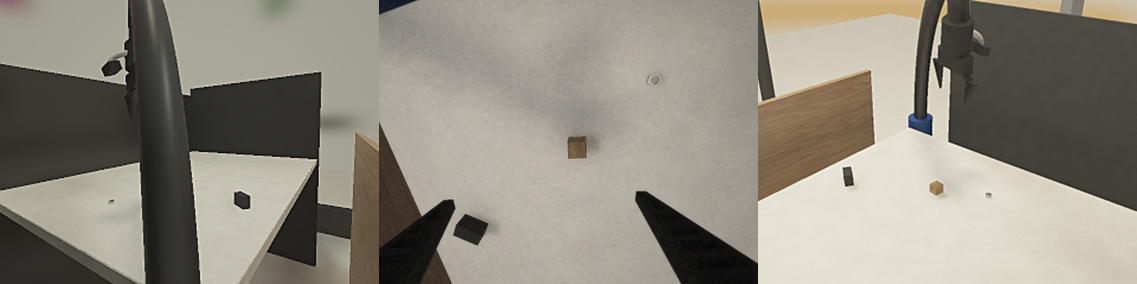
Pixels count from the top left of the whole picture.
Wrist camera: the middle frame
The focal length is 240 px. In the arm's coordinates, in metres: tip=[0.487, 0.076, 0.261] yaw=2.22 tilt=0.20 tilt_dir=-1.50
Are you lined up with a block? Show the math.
Block: at (577, 147)
Where the gripper would land: (573, 112)
Gap right in the picture ≈ 0.007 m
Gap up in the picture ≈ -0.048 m
Picture right, in the arm's axes = (cos(yaw), sin(yaw)) = (cos(2.22), sin(2.22)) = (-0.605, 0.797)
Picture up, in the arm's axes = (-sin(yaw), cos(yaw)) = (-0.797, -0.605)
Move = gap right * picture right + gap up * picture up = 0.007 * (-0.605, 0.797) + (-0.048) * (-0.797, -0.605) = (0.034, 0.035) m
New position = tip + move = (0.487, 0.076) + (0.034, 0.035) = (0.521, 0.111) m
Distance to move = sqrt(0.034^2 + 0.035^2) = 0.049 m
Lined up (within 0.02 m)? 0.049 >= 0.02, so no
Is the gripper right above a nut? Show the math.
Nut: at (658, 82)
Where the gripper would land: (573, 112)
Gap right in the picture ≈ 0.114 m
Gap up in the picture ≈ 0.041 m
Picture right, in the arm's axes = (cos(yaw), sin(yaw)) = (cos(2.22), sin(2.22)) = (-0.605, 0.797)
Picture up, in the arm's axes = (-sin(yaw), cos(yaw)) = (-0.797, -0.605)
Move = gap right * picture right + gap up * picture up = 0.114 * (-0.605, 0.797) + 0.041 * (-0.797, -0.605) = (-0.102, 0.066) m
New position = tip + move = (0.487, 0.076) + (-0.102, 0.066) = (0.385, 0.142) m
Distance to move = sqrt((-0.102)^2 + 0.066^2) = 0.121 m
Lined up (within 0.02 m)? 0.121 >= 0.02, so no
